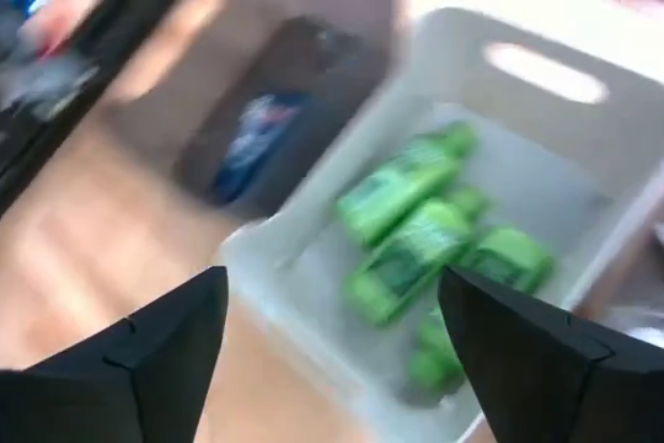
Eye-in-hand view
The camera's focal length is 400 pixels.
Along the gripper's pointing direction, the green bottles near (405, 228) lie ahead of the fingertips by 5.0 in.
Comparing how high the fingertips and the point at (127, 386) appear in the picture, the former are higher.
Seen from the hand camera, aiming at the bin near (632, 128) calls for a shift up.
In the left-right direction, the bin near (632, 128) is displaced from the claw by 5.6 in to the right.
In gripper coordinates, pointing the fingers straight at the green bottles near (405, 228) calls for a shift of 1.9 in to the right and 1.3 in down.
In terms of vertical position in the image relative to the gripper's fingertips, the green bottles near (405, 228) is further up.
